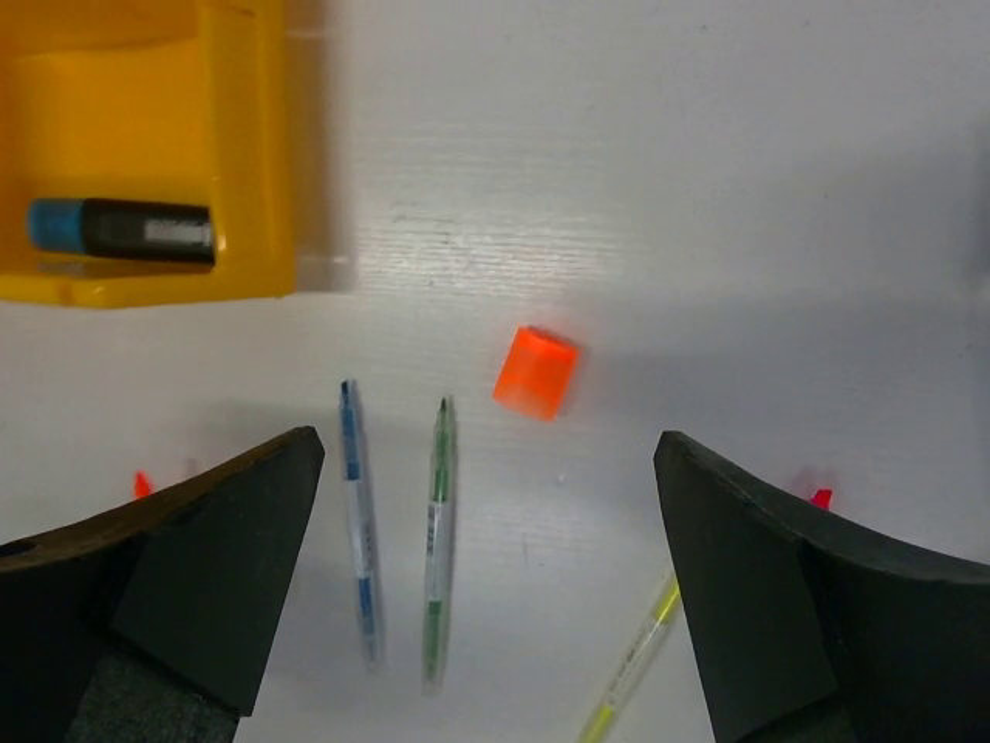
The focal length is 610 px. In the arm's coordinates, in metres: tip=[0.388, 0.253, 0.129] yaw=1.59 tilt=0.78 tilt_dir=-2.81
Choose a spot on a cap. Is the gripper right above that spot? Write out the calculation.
Cap: at (537, 370)
Going straight down, the gripper lands at: (568, 382)
Offset right in the picture ≈ -0.012 m
Offset up in the picture ≈ 0.004 m
Picture right, in the arm's axes = (cos(yaw), sin(yaw)) = (cos(1.59), sin(1.59)) = (-0.019, 1.000)
Picture up, in the arm's axes = (-sin(yaw), cos(yaw)) = (-1.000, -0.019)
Move = offset right · picture right + offset up · picture up = -0.012 · (-0.019, 1.000) + 0.004 · (-1.000, -0.019) = (-0.004, -0.012) m
Goal = tip + move = (0.388, 0.253) + (-0.004, -0.012) = (0.384, 0.241) m
Length of the move = √((-0.004)² + (-0.012)²) = 0.013 m
Lined up (within 0.02 m)? 0.013 < 0.02, so yes
